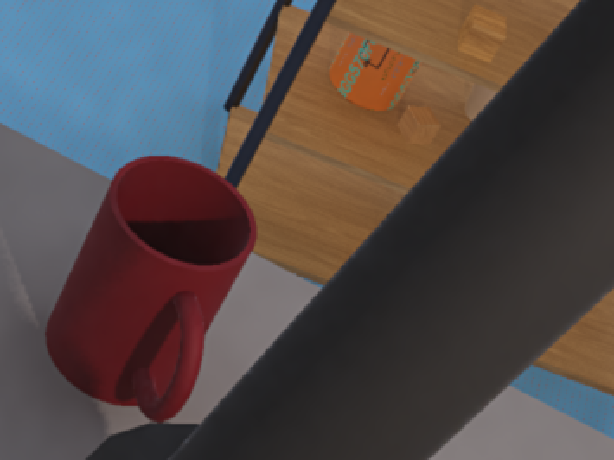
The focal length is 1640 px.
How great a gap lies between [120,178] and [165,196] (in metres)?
0.041

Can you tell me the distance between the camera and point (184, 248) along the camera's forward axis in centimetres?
75.1

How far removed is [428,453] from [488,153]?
0.106 metres

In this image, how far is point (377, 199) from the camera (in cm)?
198.5

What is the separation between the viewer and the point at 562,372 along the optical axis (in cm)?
190.8

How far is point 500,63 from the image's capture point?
167.9cm

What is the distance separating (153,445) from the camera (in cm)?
56.1

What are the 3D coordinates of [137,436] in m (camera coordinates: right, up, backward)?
(-0.059, -0.072, -0.567)

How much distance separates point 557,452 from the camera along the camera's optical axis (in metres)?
0.832

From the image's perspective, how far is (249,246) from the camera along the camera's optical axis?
0.701m

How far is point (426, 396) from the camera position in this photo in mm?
451

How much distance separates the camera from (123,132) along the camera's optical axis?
74.71 inches

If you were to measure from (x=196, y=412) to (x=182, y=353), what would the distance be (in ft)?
0.281

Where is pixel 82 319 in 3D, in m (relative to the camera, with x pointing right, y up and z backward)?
(-0.098, -0.039, -0.713)

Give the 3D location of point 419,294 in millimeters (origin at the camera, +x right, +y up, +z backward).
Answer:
(30, -17, -435)
